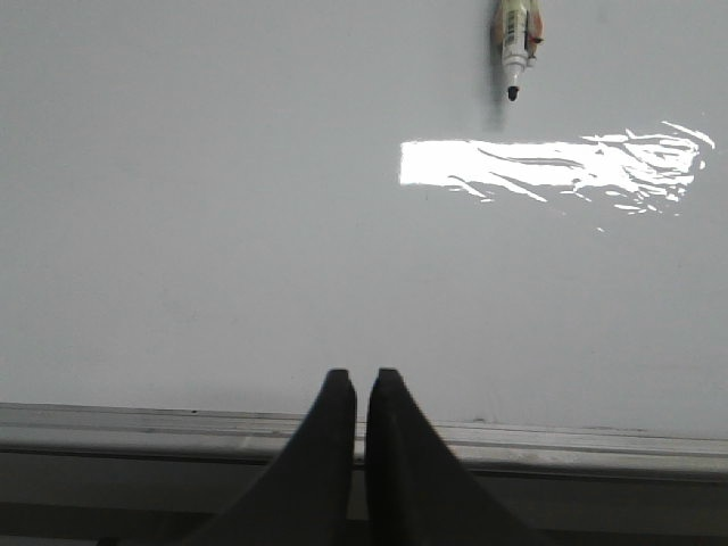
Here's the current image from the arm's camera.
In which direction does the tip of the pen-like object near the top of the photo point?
Downward
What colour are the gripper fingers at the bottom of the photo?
The gripper fingers are black.
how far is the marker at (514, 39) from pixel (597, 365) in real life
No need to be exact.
~7 inches
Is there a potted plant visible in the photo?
No, there is not.
